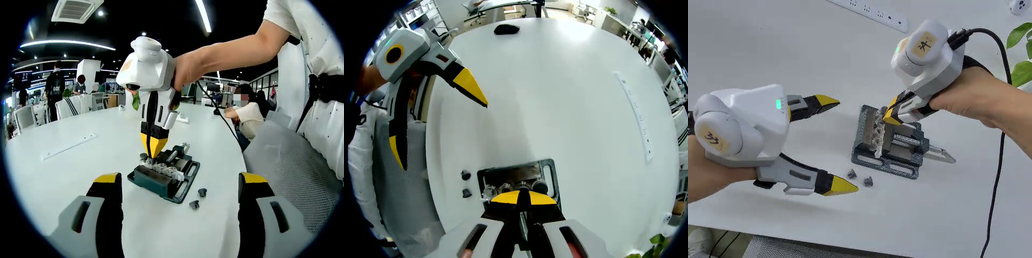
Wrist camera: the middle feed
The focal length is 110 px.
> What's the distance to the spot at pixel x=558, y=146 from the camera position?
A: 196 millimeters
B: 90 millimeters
A: 196 millimeters
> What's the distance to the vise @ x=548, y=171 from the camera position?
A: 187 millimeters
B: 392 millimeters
A: 187 millimeters
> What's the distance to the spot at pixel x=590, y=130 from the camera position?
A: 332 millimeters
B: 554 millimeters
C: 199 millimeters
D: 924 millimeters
C: 199 millimeters
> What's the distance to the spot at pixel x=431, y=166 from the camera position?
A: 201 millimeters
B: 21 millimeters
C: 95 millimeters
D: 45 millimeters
A: 201 millimeters
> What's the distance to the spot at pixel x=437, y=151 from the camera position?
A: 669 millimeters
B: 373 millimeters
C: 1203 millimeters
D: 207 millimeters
D: 207 millimeters
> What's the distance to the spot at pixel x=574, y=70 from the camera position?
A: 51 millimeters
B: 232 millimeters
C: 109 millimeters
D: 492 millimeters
B: 232 millimeters
